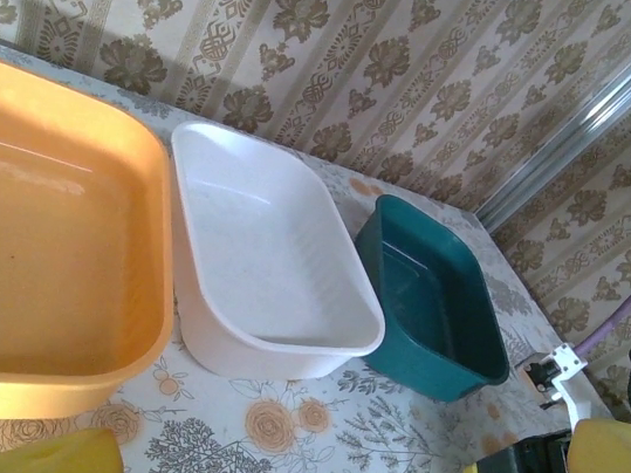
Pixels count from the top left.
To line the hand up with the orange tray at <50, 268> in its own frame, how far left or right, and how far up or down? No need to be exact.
Go 19cm to the left and 5cm down.
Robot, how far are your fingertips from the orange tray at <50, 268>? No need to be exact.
Around 29cm to the orange tray at <50, 268>.
